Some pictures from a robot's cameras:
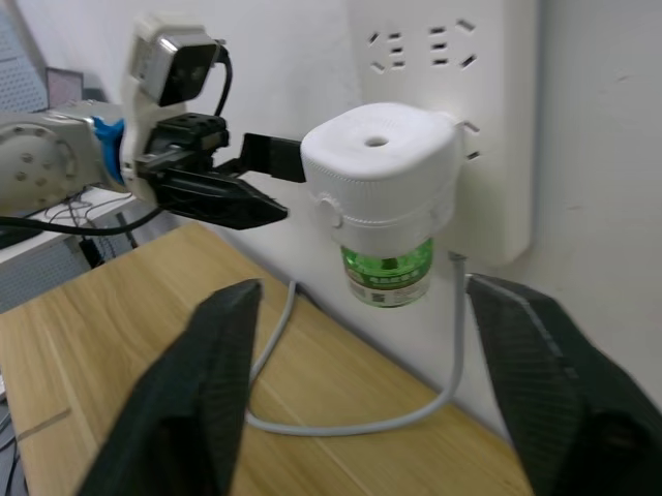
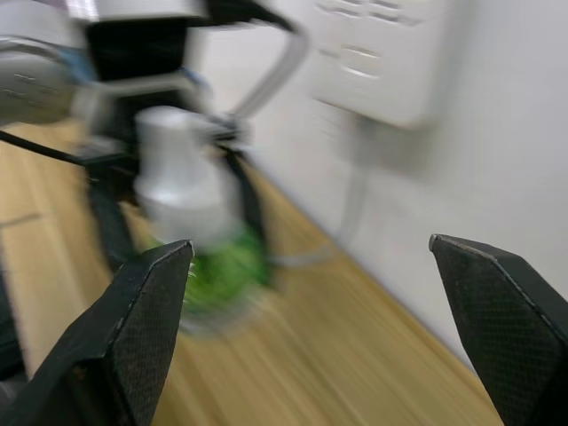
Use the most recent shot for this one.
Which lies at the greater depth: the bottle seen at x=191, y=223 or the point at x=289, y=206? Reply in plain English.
the point at x=289, y=206

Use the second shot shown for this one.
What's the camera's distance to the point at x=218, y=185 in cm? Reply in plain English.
Approximately 13.1 cm.

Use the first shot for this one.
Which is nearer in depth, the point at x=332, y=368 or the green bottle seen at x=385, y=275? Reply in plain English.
The green bottle seen at x=385, y=275, I think.

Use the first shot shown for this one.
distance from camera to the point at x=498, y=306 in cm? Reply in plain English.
The point at x=498, y=306 sits about 8.8 cm away.

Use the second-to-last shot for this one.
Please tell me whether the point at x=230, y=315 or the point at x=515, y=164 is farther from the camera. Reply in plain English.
I think the point at x=515, y=164.

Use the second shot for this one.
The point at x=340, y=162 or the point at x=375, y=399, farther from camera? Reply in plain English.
Farther: the point at x=340, y=162

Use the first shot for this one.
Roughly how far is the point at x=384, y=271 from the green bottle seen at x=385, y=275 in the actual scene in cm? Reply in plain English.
0.3 cm

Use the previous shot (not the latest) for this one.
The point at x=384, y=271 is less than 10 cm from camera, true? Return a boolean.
False

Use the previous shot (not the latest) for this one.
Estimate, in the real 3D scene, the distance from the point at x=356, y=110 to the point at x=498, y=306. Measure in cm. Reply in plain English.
About 12.5 cm apart.

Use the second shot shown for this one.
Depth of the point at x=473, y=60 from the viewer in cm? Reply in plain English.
About 20.2 cm.

